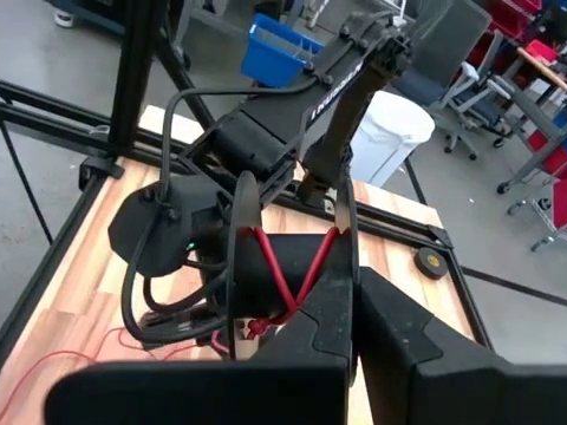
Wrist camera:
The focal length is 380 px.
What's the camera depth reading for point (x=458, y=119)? 3.81 m.
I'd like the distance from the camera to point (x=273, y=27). 2.14 m.
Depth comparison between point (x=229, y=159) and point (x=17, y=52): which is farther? Point (x=17, y=52).
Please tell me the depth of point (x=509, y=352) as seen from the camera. 1.92 m.
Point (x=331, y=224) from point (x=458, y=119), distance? 3.61 m.
